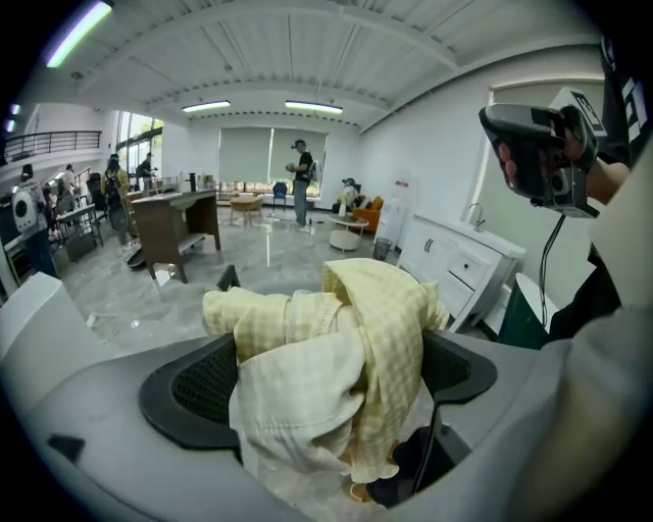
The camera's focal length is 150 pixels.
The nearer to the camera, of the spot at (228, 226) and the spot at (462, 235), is the spot at (462, 235).
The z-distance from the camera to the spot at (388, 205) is 2.32 m.
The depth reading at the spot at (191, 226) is 1.48 m.
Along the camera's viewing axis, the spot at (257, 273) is 1.42 m out.
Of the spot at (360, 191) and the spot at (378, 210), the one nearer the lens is the spot at (378, 210).
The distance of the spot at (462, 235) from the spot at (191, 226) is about 2.76 m.
